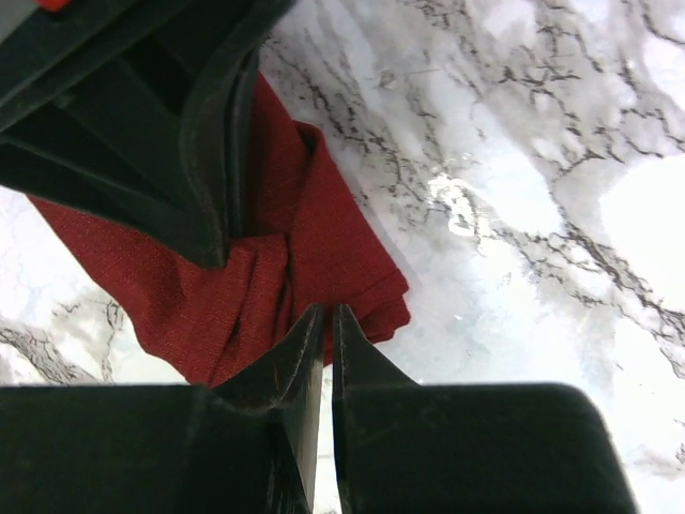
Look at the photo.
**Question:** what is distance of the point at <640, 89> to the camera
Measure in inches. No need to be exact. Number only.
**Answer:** 6

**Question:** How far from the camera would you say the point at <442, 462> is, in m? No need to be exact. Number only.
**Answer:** 0.03

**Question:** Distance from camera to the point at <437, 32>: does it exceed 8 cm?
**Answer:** yes

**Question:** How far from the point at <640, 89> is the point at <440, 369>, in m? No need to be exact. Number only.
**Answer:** 0.13

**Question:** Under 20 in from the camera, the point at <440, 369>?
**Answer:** yes

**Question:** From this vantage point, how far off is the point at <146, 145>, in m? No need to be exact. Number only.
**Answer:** 0.10

